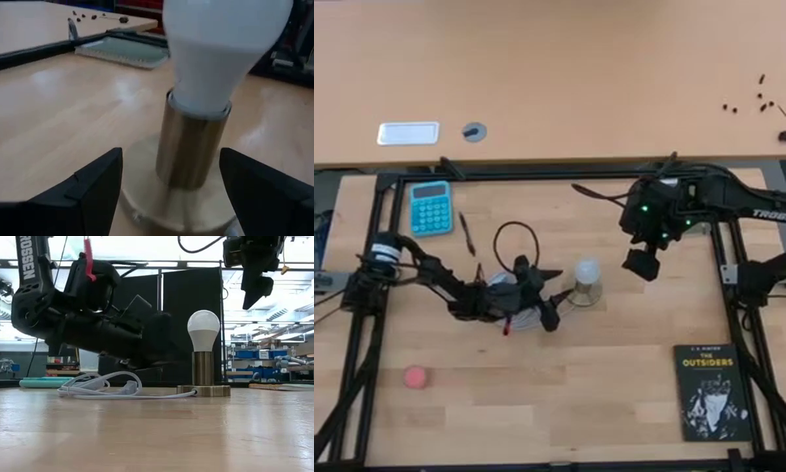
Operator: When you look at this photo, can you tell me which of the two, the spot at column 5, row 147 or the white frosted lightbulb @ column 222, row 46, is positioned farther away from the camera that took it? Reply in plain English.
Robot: The spot at column 5, row 147 is more distant.
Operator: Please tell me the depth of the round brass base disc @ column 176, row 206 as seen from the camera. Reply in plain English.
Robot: Estimated at 14.2cm.
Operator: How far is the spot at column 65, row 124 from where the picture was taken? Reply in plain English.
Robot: It's about 22.6cm away.
